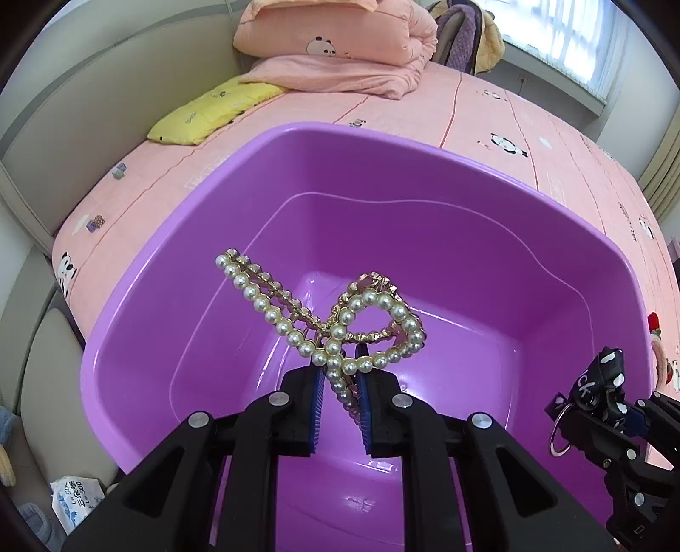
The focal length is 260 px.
For this image, is the camera closer to point (499, 195) or not, when compared with point (319, 214)?

Yes.

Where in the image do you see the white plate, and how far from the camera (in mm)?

No white plate in view.

Give a pixel on a purple plastic tub, and its distance along the optical axis in mm.

(425, 204), 204 millimetres

